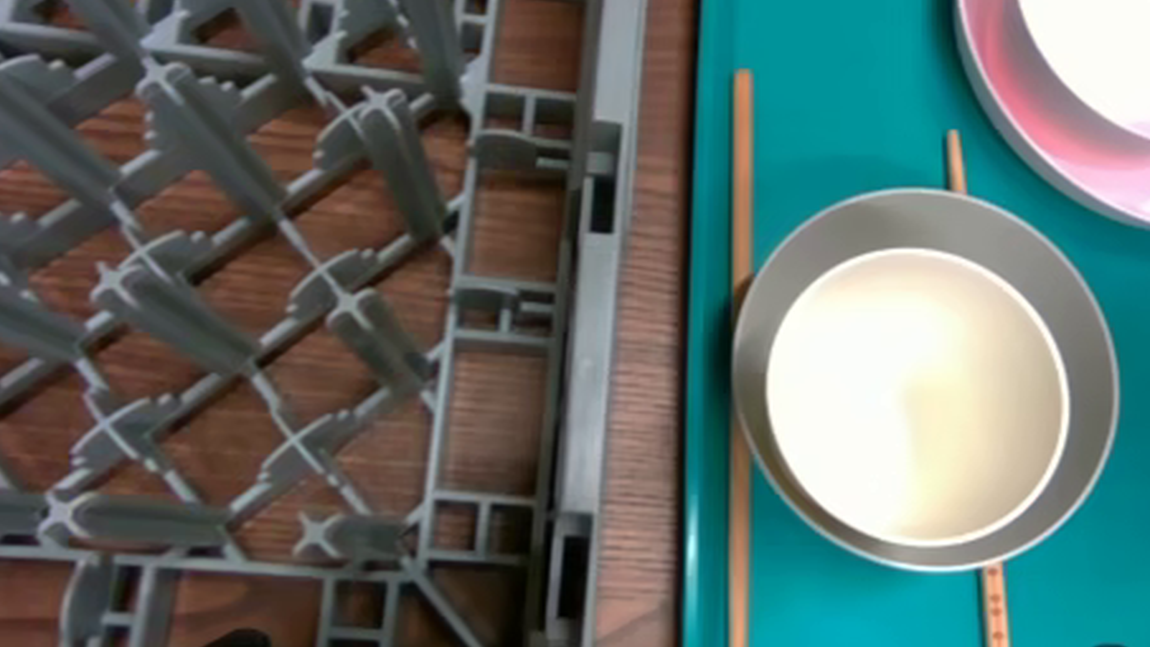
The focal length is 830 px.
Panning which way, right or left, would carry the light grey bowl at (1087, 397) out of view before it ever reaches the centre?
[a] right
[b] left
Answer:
b
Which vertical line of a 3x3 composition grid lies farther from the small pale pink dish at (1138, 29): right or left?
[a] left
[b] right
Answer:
a
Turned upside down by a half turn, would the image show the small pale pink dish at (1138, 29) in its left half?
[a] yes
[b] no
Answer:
a
